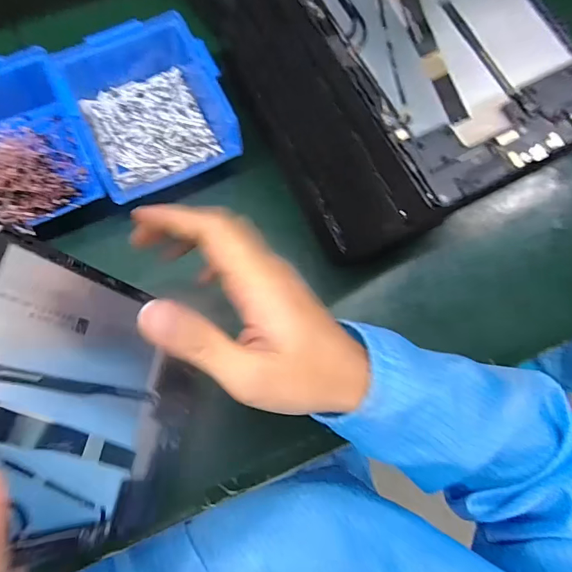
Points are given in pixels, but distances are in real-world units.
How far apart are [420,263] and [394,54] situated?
206 millimetres

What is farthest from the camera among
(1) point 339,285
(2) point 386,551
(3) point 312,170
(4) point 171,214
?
(1) point 339,285

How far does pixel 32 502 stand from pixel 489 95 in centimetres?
35.1

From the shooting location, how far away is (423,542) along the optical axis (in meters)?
0.30

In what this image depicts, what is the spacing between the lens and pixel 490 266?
44.2 cm

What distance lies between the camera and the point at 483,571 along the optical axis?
0.27 metres

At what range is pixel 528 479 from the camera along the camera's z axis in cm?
31.2

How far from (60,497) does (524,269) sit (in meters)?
0.43

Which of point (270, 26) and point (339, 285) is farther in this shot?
point (339, 285)

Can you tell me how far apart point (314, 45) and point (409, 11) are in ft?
0.21

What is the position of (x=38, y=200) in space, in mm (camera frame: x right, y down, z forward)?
(-211, -73, 333)

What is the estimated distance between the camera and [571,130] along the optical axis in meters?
0.29

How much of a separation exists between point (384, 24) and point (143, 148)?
229 mm

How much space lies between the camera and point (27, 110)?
0.38 metres

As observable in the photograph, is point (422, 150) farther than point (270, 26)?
No

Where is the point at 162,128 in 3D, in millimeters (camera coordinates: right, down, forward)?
(-122, -153, 400)

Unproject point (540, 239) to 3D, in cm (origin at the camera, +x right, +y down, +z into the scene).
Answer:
(23.9, -4.6, 45.4)

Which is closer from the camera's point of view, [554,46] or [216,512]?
[554,46]

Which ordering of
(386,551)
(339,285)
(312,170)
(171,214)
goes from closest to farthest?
(171,214), (386,551), (312,170), (339,285)

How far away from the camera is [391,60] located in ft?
0.92

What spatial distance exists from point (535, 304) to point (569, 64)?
20.8 cm

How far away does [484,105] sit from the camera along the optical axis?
0.927 ft

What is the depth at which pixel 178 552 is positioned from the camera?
364 millimetres
